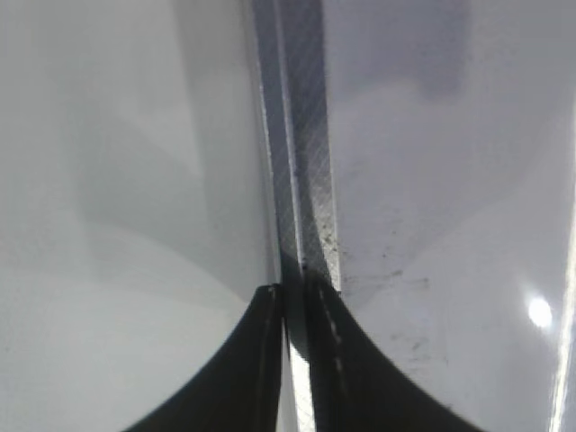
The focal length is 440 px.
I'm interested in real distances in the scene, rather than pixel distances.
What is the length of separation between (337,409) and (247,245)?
59 mm

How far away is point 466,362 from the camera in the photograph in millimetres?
138

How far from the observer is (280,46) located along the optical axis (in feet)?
0.33

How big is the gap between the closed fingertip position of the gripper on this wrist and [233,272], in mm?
21

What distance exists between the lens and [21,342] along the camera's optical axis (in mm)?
116

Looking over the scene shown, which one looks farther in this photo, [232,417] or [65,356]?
[65,356]

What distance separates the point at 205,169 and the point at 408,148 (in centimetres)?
5.2

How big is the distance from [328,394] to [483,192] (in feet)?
0.24

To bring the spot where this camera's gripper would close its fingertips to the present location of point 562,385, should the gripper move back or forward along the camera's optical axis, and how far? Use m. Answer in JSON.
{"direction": "forward", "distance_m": 0.026}

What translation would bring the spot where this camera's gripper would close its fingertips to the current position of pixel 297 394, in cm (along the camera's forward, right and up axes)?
(0.8, 0.0, -2.4)

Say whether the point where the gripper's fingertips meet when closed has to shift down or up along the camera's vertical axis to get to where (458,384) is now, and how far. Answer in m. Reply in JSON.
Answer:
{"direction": "down", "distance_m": 0.026}

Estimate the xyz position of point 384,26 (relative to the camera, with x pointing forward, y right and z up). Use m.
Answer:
(0.104, 0.023, 0.041)

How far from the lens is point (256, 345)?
8.6 cm

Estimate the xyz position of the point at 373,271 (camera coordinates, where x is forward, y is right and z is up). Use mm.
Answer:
(124, 24, -20)

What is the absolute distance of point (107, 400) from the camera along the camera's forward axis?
0.13 meters

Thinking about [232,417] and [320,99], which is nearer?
[232,417]

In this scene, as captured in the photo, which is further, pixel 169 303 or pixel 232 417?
pixel 169 303

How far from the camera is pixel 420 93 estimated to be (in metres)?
0.11

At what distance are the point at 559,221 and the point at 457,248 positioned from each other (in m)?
0.03

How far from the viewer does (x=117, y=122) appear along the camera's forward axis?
105 mm

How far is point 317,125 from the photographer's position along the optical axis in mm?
108

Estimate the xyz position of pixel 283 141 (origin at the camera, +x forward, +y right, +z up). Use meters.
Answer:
(0.107, -0.001, 0.015)

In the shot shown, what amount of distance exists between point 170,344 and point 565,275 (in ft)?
0.39

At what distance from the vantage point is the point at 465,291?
130 mm

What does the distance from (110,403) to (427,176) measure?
10.8 centimetres
